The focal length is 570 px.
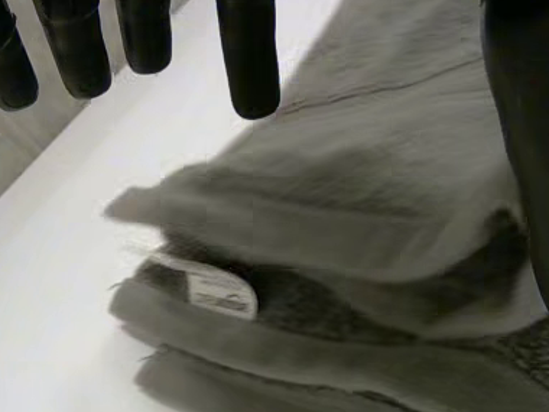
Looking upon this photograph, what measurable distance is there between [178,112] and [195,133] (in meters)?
0.070

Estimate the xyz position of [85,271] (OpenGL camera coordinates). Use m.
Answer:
(-0.122, -0.042, -0.359)

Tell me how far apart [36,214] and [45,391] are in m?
0.258

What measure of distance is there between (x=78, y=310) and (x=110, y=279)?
0.084 ft

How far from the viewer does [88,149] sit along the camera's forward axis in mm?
556

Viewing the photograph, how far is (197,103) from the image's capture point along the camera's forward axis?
467mm

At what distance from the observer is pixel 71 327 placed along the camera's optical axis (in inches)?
12.44

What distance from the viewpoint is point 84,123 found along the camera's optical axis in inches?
25.28

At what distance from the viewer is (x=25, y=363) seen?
316mm

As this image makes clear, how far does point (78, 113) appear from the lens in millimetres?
693

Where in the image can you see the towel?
(369, 187)

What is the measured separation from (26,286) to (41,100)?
33.5 cm

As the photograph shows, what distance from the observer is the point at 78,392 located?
265 millimetres

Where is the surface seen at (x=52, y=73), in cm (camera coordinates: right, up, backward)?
(-26.1, 15.6, -67.0)

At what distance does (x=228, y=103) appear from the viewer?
42.7 centimetres
